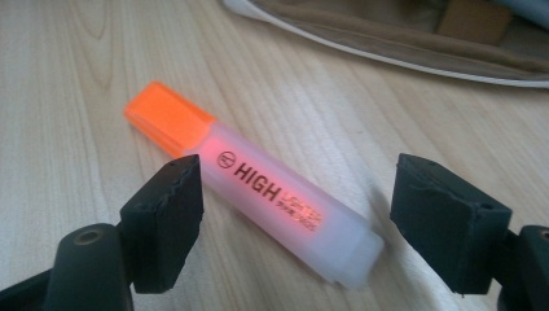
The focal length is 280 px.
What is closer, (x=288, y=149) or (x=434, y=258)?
(x=434, y=258)

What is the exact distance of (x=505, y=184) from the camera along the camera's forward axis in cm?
11.3

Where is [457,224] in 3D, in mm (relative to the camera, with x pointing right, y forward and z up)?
(43, 65, -16)

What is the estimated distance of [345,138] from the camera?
12.7cm

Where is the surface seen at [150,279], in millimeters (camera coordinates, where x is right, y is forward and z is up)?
(-29, 66, -29)

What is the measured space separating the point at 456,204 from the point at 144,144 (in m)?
0.126

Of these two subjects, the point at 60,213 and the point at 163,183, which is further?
the point at 60,213

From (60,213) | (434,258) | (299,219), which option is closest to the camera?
(434,258)

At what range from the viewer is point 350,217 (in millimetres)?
100

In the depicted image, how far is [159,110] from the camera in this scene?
125 mm

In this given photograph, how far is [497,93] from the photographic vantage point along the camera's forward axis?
0.424 feet

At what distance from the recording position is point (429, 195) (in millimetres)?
73

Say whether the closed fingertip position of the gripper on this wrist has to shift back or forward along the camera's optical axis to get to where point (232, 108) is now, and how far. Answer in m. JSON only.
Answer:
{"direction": "forward", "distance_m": 0.026}

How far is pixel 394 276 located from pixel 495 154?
6.8 cm

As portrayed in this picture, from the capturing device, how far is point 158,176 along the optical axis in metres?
0.078

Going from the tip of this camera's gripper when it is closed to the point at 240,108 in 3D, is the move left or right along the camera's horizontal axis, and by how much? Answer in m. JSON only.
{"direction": "left", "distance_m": 0.025}

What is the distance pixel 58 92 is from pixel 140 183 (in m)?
0.078

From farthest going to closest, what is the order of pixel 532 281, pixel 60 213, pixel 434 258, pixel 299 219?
pixel 60 213 > pixel 299 219 > pixel 434 258 > pixel 532 281

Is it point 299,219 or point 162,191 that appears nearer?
point 162,191

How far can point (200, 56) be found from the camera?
15.3 cm

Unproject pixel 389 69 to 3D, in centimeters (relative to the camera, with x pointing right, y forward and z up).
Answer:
(5.7, 14.0, 4.3)

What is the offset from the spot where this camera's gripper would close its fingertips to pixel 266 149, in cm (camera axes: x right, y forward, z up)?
(-1.2, 1.5, 0.9)

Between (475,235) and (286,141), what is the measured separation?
3.18 inches

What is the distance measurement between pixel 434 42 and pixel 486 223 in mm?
100

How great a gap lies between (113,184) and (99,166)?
13 mm

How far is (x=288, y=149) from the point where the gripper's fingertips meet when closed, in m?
0.017

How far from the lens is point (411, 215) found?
0.081 meters
